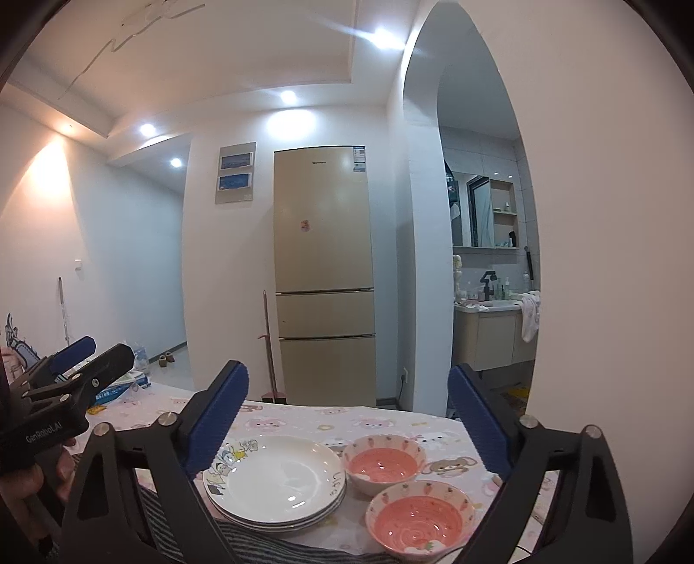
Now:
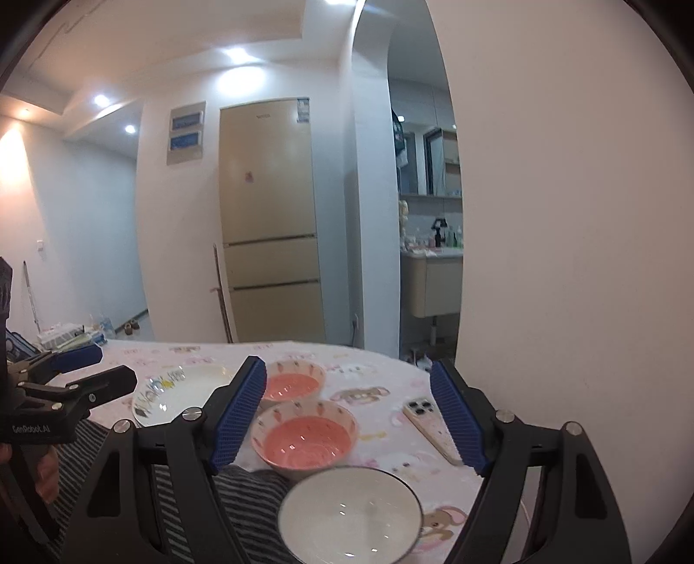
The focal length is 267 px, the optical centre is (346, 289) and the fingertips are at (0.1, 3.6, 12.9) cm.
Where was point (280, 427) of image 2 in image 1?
[386, 509]
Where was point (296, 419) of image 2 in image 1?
[401, 499]
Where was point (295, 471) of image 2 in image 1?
[408, 554]
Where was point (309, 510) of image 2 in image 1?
out of view
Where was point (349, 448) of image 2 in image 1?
[460, 525]
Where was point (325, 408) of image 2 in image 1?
[433, 488]
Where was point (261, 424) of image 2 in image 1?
[372, 510]
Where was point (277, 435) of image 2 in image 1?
[384, 517]
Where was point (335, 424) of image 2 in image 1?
[442, 502]
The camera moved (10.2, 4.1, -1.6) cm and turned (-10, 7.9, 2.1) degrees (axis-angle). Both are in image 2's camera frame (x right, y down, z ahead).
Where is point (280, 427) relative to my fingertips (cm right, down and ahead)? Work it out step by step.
In image 1: (386, 509)
Lens distortion: too large to triangulate
Depth ≈ 28.9 cm
Right of the camera ≈ -8.0 cm
Down from the camera ≈ 16.9 cm
Offset = (right, down, depth) - fingertips = (-8.0, 16.9, 28.9) - (0.1, 3.6, 12.9) = (-8.1, 13.3, 16.0) cm
If I closed now, would that point be between the fingertips? no
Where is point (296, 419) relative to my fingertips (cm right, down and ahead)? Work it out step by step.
In image 1: (401, 499)
Lens distortion: too large to triangulate
Depth ≈ 30.6 cm
Right of the camera ≈ -6.2 cm
Down from the camera ≈ 16.4 cm
Offset = (right, down, depth) - fingertips = (-6.2, 16.4, 30.6) - (0.1, 3.6, 12.9) = (-6.3, 12.8, 17.7) cm
If I closed now, would that point be between the fingertips? no
